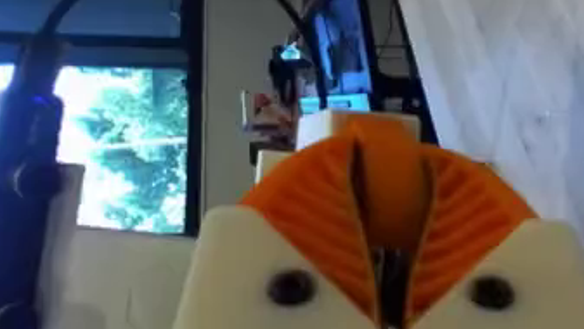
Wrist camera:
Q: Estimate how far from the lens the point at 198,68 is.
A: About 4007 millimeters.
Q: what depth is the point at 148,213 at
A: About 3588 millimeters.
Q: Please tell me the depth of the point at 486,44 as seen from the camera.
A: About 503 millimeters.
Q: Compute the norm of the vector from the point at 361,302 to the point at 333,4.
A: About 949 millimeters.
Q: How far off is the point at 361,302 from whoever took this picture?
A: About 143 millimeters.
